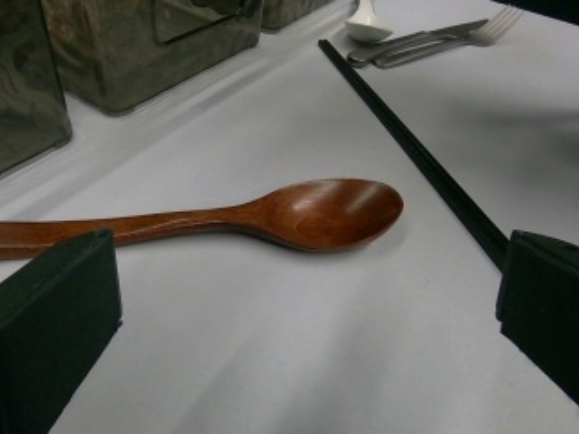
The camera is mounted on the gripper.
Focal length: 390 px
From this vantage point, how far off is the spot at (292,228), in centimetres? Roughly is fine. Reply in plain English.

The spot at (292,228) has a depth from the camera of 17 centimetres.

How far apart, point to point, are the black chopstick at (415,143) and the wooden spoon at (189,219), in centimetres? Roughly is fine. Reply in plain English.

The black chopstick at (415,143) and the wooden spoon at (189,219) sit about 15 centimetres from each other.

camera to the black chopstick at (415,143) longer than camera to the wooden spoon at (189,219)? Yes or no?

Yes.

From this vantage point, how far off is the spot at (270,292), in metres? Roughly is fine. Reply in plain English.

From the viewpoint of this photo, the spot at (270,292) is 0.16 metres away.

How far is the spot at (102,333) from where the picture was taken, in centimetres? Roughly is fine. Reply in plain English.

Along the camera's viewing axis, the spot at (102,333) is 8 centimetres out.

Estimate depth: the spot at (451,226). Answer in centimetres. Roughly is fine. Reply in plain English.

The depth of the spot at (451,226) is 21 centimetres.

